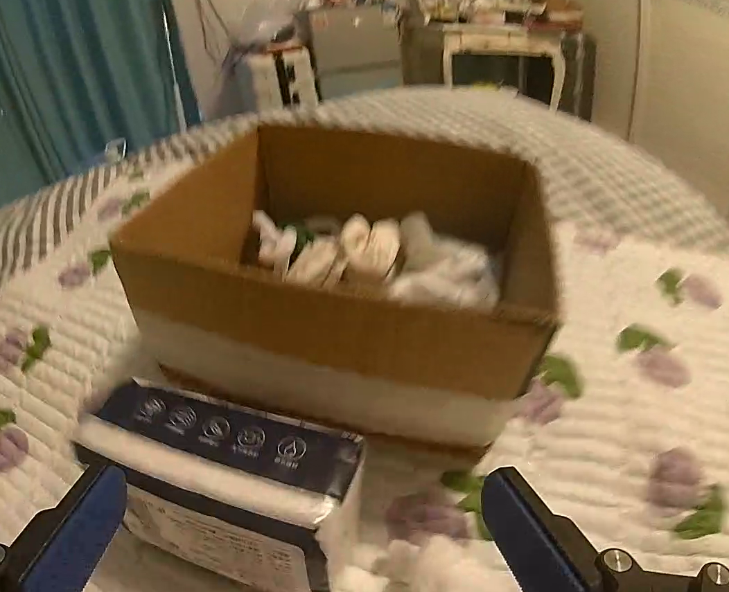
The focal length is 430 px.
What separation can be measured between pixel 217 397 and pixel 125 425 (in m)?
0.102

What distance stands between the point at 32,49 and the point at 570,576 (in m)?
2.425

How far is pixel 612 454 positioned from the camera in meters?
0.213

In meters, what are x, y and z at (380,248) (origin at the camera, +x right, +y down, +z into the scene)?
(0.012, -0.034, 0.308)

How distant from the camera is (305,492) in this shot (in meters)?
0.131

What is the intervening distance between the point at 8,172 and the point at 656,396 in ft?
7.431

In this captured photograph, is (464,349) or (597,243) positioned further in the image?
(597,243)

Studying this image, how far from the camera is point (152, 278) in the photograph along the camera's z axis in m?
0.189

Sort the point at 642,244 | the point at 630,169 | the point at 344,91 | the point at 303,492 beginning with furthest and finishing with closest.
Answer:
the point at 344,91 → the point at 630,169 → the point at 642,244 → the point at 303,492

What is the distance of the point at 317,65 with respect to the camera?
64.36 inches

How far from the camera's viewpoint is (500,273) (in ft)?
1.054

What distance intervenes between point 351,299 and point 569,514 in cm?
16.6

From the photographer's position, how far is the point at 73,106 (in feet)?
5.391

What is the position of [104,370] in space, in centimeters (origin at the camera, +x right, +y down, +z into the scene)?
(-19.7, 5.4, 27.9)

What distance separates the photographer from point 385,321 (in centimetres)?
16.8

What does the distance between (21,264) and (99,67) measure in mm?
1878

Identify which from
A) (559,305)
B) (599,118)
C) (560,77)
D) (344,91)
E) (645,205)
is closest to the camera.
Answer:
(559,305)

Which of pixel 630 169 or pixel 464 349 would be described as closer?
pixel 464 349

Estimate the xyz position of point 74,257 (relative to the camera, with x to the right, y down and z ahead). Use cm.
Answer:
(-30.1, -4.9, 37.4)

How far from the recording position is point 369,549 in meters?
0.187

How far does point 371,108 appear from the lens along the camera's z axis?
2.028 feet

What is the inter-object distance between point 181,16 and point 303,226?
196.3cm

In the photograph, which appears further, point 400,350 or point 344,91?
point 344,91
